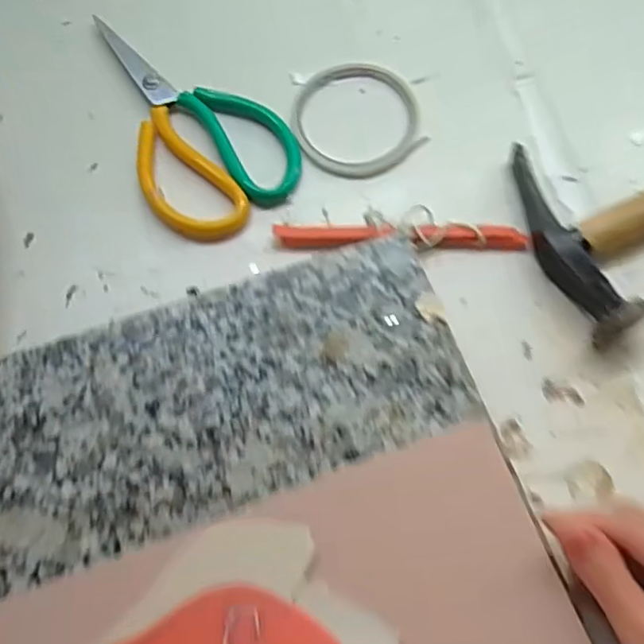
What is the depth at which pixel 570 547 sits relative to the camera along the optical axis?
11.16 inches

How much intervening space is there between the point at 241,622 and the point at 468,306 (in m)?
0.220

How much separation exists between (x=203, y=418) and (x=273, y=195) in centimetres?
15.2

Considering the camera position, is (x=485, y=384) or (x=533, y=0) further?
(x=533, y=0)

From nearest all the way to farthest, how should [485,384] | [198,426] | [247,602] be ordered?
[247,602] → [198,426] → [485,384]

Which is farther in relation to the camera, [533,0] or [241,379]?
[533,0]

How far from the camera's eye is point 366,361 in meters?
0.331

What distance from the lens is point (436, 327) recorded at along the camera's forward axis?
1.109 feet

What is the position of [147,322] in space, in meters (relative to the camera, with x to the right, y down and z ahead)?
(-0.099, 0.000, 0.334)

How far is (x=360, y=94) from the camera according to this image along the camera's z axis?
1.371 feet

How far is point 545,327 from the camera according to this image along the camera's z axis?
367mm

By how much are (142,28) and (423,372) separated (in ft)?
1.054

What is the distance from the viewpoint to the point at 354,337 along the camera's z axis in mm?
336

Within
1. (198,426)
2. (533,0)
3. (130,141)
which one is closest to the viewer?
(198,426)

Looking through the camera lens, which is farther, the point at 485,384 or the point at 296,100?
the point at 296,100

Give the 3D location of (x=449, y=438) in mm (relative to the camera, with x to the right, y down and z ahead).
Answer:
(69, 63, 319)

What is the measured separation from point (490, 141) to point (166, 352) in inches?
10.32

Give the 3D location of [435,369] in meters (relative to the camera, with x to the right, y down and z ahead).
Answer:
(0.063, 0.026, 0.331)

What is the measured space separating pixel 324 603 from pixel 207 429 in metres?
0.105

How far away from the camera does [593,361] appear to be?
1.186ft

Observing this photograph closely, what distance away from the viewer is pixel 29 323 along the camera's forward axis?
357 millimetres

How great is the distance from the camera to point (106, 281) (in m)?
0.371

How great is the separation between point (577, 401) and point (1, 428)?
32.5 centimetres
